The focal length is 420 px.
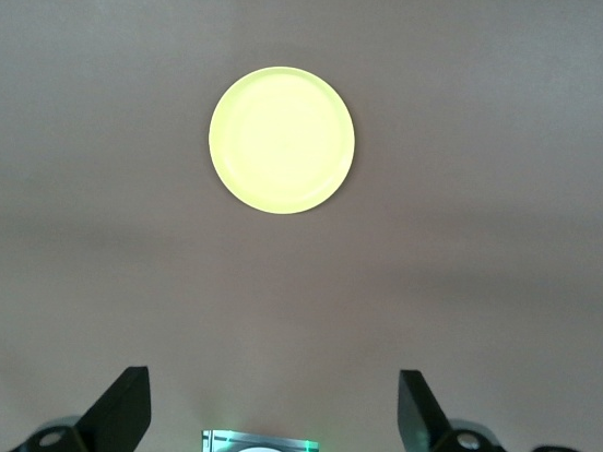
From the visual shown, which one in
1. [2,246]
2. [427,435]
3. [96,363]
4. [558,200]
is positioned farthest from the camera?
[96,363]

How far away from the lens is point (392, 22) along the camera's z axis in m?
0.503

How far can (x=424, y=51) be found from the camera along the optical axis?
51.1cm

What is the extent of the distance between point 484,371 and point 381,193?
12.85 inches

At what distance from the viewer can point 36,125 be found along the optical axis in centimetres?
56.1

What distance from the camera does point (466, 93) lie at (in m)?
0.523

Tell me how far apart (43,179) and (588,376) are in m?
0.848

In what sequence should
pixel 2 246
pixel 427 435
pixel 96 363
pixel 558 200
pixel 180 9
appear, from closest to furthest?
pixel 427 435 → pixel 180 9 → pixel 558 200 → pixel 2 246 → pixel 96 363

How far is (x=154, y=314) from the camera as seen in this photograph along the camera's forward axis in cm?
63.9

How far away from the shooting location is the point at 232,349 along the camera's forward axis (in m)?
0.651

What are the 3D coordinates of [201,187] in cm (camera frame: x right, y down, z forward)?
(-13.6, -5.3, 57.6)

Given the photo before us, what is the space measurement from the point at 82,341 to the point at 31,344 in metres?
0.084

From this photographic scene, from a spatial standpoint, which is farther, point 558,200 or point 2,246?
point 2,246

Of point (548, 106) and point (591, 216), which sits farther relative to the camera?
point (591, 216)

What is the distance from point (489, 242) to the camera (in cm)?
57.9

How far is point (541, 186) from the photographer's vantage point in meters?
0.552

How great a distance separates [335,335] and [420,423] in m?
0.529

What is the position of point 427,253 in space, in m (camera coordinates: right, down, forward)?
(0.176, 0.039, 0.588)

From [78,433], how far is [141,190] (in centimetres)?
50.6

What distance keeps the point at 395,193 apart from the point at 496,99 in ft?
0.556

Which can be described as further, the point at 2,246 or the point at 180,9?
the point at 2,246

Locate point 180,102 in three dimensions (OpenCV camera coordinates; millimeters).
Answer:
(-155, -159, 543)

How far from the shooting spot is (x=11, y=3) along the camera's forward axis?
0.518 meters
